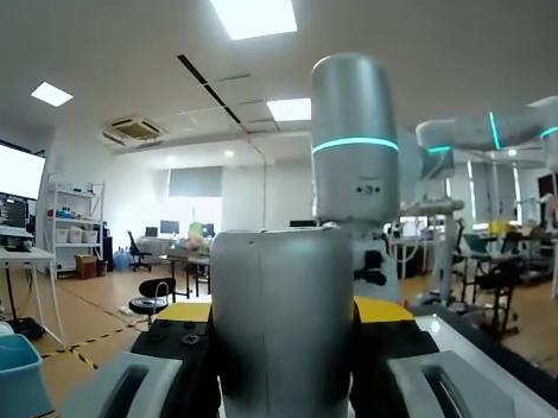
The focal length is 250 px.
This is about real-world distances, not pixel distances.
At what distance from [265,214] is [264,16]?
382.4cm

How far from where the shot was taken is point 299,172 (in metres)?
4.983

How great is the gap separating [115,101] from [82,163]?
1.951 meters

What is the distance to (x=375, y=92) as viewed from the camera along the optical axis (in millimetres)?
229

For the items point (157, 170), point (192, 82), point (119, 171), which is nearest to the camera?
point (192, 82)

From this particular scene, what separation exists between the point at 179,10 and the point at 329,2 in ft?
3.865

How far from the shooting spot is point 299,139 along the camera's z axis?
4217 millimetres

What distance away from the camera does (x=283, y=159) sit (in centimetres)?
506.6

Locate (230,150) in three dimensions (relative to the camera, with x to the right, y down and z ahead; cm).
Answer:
(-92.9, -111.7, 467.0)

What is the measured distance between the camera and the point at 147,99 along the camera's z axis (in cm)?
274.5

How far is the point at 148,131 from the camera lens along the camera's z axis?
12.569 feet

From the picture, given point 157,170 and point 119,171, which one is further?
point 157,170

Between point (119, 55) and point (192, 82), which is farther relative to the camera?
point (192, 82)

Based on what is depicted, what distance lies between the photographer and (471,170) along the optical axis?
4136 mm

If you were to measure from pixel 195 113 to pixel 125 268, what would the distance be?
11.419 feet

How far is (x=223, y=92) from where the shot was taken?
9.170ft

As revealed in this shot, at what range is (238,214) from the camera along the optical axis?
5.070m

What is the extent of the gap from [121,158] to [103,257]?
212.7 cm

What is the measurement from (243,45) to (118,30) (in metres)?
1.222

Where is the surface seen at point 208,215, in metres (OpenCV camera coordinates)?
(-1.485, 0.150, 5.153)

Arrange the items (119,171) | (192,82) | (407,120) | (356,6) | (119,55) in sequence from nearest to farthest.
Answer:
1. (356,6)
2. (119,55)
3. (192,82)
4. (407,120)
5. (119,171)

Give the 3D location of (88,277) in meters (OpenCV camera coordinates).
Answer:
(-3.202, 1.211, 3.221)
